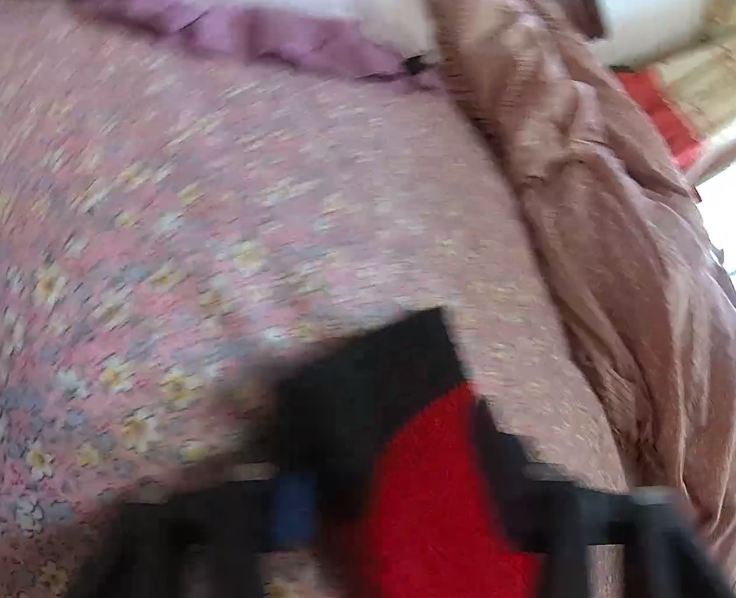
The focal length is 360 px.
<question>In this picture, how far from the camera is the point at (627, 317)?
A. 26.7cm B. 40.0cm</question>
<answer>A</answer>
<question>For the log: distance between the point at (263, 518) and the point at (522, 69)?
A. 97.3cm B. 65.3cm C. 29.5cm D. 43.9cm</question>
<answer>D</answer>
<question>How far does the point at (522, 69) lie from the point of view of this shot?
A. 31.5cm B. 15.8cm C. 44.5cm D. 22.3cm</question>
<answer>A</answer>
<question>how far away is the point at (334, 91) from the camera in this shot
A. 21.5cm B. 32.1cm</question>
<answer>A</answer>
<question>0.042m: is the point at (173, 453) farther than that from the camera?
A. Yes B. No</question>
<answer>A</answer>
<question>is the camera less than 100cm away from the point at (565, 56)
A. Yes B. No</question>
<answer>A</answer>
